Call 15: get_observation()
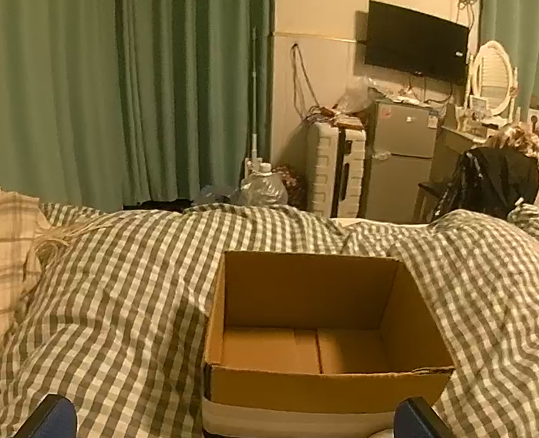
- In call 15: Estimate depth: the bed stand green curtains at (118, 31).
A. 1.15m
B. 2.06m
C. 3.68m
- B
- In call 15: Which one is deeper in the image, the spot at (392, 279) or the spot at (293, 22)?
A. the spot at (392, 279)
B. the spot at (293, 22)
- B
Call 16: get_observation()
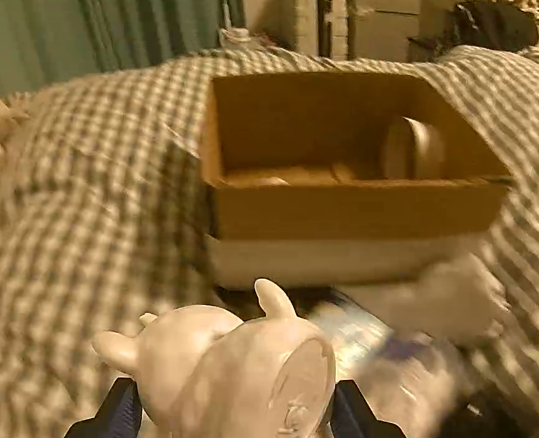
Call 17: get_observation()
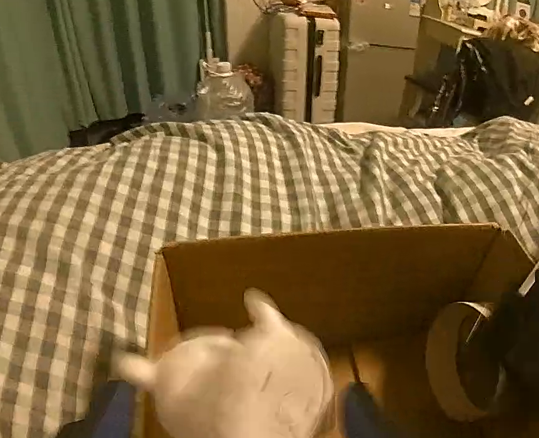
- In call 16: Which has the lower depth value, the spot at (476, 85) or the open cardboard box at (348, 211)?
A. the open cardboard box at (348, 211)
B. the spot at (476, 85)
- A
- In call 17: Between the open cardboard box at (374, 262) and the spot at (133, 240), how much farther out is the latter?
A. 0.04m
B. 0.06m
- B
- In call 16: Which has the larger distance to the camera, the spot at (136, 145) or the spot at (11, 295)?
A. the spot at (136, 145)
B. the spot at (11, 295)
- A
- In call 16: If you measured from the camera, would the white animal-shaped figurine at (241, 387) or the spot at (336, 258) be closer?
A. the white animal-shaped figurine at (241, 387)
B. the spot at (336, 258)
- A
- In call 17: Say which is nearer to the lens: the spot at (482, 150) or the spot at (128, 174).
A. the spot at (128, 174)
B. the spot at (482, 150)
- A
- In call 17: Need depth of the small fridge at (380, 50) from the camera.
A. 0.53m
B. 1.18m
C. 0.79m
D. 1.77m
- D
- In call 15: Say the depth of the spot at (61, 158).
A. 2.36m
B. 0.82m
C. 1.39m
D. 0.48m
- C
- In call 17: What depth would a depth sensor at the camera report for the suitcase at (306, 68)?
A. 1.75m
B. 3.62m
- A
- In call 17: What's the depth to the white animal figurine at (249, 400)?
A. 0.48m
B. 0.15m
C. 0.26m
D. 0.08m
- D
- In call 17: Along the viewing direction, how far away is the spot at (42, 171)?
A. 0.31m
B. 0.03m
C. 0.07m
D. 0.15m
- A
